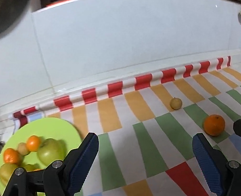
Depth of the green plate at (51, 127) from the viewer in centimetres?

about 29.9 cm

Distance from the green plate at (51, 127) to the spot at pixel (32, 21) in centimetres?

about 23.5 cm

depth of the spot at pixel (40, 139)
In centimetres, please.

about 26.8 cm

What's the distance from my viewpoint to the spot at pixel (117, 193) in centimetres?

about 18.5 cm

